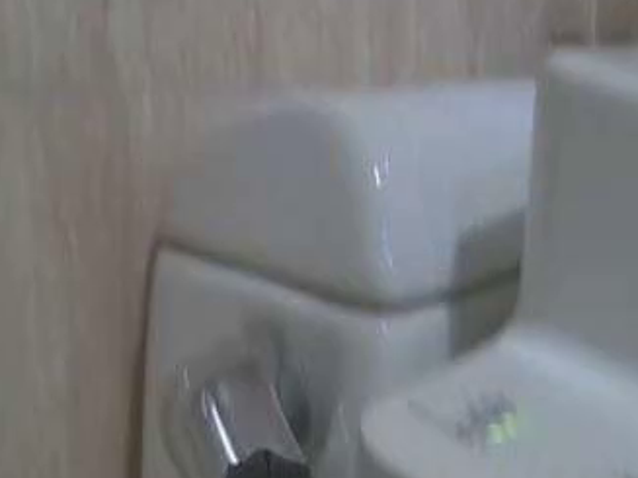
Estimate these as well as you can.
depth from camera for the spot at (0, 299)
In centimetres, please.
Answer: 29.1 cm, roughly.
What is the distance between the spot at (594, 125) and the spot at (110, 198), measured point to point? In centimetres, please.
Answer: Just about 23.3 cm.
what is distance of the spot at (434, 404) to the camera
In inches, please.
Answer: 7.7 in or so.
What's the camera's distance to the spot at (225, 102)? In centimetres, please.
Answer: Estimated at 38.9 cm.
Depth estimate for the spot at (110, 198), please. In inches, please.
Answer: It's roughly 13.2 in from the lens.
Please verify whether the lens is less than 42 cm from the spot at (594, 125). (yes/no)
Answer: yes
